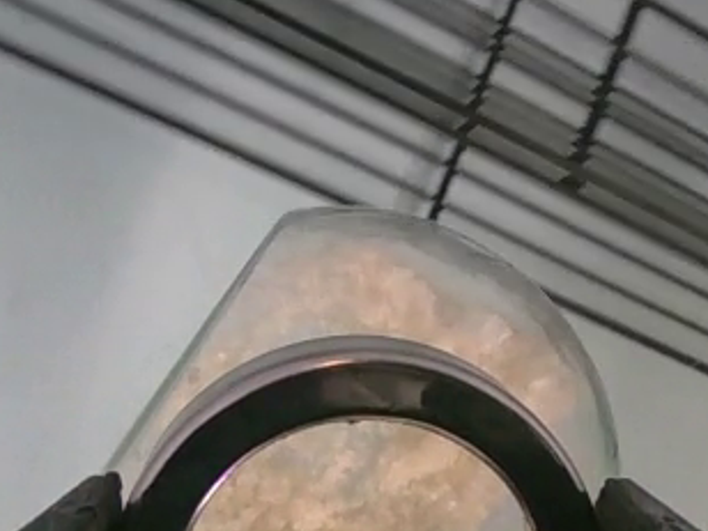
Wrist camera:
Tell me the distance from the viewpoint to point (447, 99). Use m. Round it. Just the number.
0.44

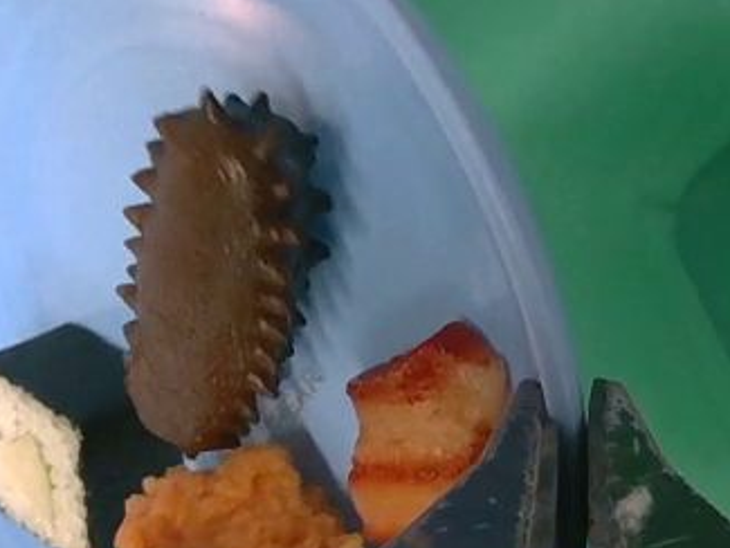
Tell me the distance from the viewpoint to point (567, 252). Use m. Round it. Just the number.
0.44

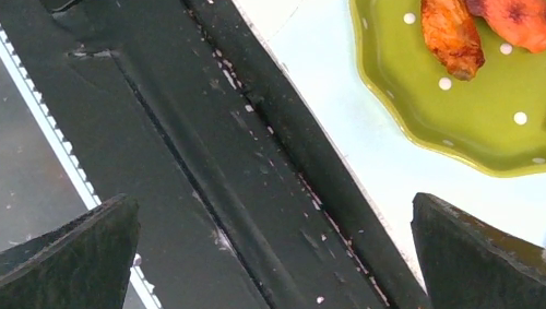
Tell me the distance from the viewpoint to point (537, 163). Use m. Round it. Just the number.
0.27

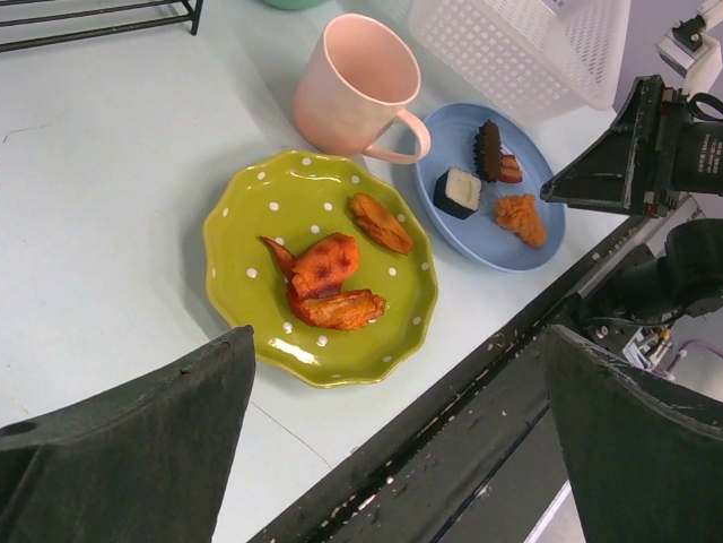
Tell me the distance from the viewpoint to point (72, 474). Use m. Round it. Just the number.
0.07

